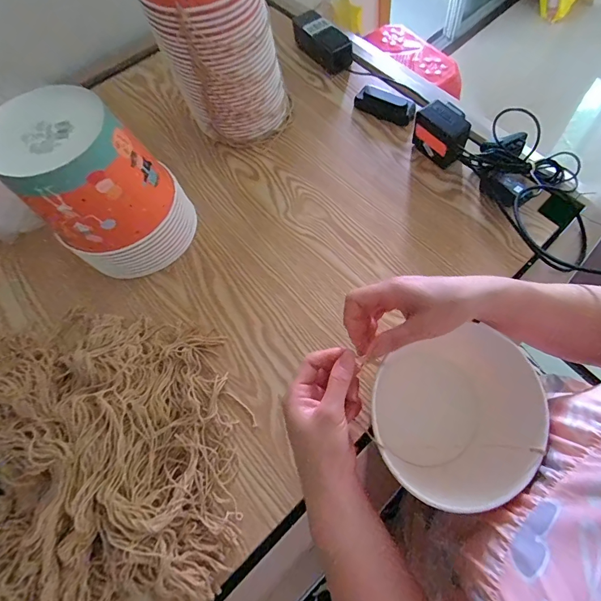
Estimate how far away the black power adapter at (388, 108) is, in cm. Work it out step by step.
Endpoints: (356, 95), (414, 116)
Real size: about 11.0 cm
Size in the image = sqrt((414 - 356)^2 + (116 - 95)^2) = 62 px
Focal length: about 380 px
Depth = focal length * real size / size in the image = 380 * 11.0 / 62 = 67.4 cm
